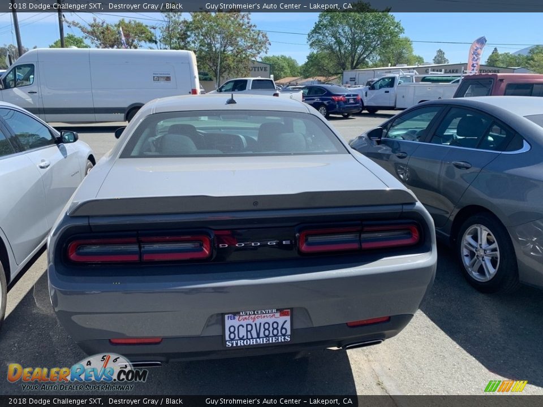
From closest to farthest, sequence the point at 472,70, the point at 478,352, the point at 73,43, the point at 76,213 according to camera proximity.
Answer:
the point at 76,213 < the point at 478,352 < the point at 472,70 < the point at 73,43

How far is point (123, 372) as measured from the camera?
106 inches

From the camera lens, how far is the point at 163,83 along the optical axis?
15.3 meters

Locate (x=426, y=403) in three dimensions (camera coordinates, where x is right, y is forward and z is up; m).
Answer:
(0.89, 2.45, -1.15)

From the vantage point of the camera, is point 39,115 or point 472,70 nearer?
point 39,115

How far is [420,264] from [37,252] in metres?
3.35

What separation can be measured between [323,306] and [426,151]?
2.88 metres

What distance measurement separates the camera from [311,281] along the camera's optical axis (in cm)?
209

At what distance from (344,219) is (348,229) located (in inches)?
2.3

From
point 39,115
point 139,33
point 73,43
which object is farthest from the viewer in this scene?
point 73,43

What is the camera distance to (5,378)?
2641mm

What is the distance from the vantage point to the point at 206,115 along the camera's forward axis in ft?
11.2

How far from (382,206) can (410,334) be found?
54.6 inches

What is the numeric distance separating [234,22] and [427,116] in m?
38.8

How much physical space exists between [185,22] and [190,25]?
557 mm

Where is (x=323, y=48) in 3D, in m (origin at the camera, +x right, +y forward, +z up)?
(8.64, 71.38, 25.82)

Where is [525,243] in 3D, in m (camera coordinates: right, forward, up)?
(1.87, 3.15, -0.29)

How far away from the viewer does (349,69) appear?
7038 cm

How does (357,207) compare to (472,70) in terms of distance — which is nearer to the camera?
(357,207)

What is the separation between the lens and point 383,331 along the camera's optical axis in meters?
2.33

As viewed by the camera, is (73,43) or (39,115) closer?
(39,115)

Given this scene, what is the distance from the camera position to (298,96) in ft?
63.5

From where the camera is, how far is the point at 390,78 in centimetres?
2214
